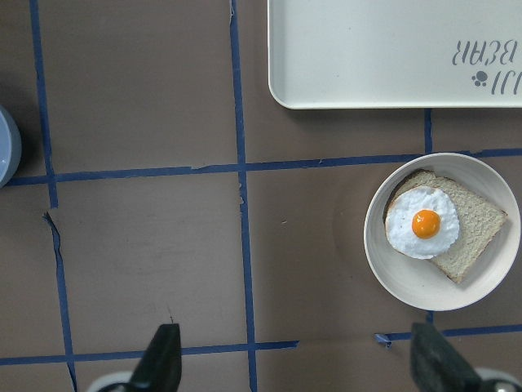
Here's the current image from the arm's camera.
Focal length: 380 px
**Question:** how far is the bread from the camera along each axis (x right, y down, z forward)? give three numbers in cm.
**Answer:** (27.4, 2.8, 47.4)

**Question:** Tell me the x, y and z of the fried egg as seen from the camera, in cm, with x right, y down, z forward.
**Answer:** (19.1, 3.3, 45.8)

